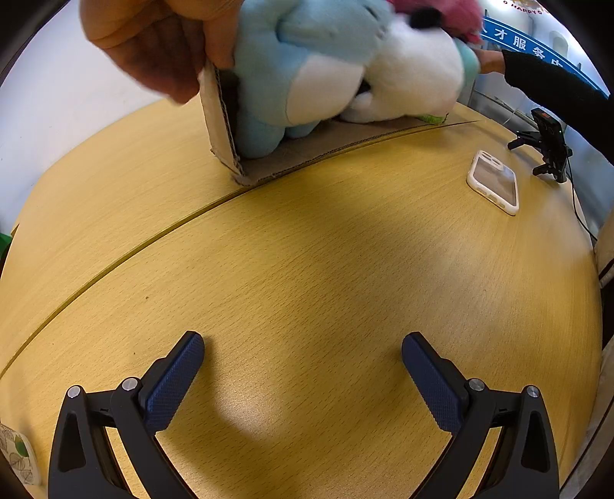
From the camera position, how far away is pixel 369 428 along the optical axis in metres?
0.087

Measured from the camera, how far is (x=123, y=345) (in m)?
0.107

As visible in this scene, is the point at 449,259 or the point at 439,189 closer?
the point at 449,259

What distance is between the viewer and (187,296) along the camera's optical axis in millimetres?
130

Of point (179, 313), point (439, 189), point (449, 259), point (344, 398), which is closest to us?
point (344, 398)

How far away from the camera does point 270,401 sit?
0.318ft

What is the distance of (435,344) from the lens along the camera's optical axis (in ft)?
0.362

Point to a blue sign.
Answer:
(537,50)

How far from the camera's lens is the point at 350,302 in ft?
0.419

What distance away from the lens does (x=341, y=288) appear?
134 millimetres

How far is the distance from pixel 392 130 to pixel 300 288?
0.270 metres

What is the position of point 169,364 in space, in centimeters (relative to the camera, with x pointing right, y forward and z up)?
(-5.2, 7.5, -3.9)

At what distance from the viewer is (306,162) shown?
21.2 centimetres

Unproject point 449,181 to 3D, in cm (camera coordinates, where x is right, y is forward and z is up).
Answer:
(16.0, 20.9, 8.9)

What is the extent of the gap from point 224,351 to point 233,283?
41mm

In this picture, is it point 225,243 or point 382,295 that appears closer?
point 382,295

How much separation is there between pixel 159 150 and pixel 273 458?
0.356 meters

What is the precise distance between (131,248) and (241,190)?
105 mm
